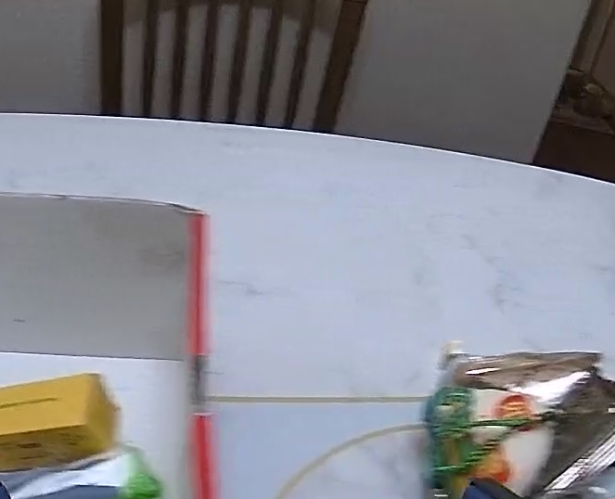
### What's the camera's distance to the spot at <349, 475> in cm? Reply in plain English.
In this image, the depth of the spot at <349, 475> is roughly 35.9 cm.

### closer to camera: the spot at <377, 458> or the spot at <243, 116>? Reply in plain English.
Comparing the spot at <377, 458> with the spot at <243, 116>, the nearer to the camera is the spot at <377, 458>.

### What depth would a depth sensor at the camera report for the spot at <183, 80> in cm? Reply in plain English.
The distance from the camera to the spot at <183, 80> is 119.2 cm.

### Tell me the distance between the camera and the spot at <96, 277>. [cm] Reply in plain English.
By my estimate, the spot at <96, 277> is 34.7 cm from the camera.

